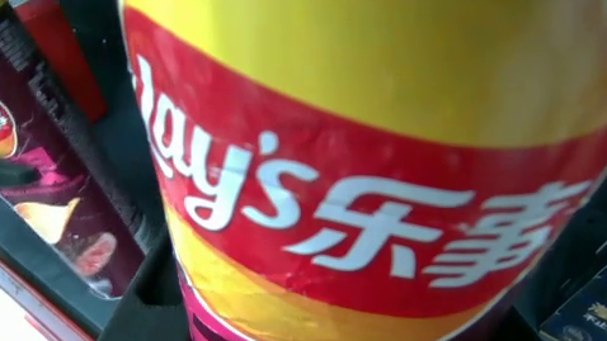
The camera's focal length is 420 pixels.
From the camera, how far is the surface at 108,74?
approx. 60.3 centimetres
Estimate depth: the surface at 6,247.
approx. 40.8 centimetres
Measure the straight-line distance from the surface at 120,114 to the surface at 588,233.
approx. 53.7 centimetres
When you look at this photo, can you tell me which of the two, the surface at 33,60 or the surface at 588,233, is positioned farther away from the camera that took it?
the surface at 588,233
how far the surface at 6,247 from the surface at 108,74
approx. 29.8 centimetres
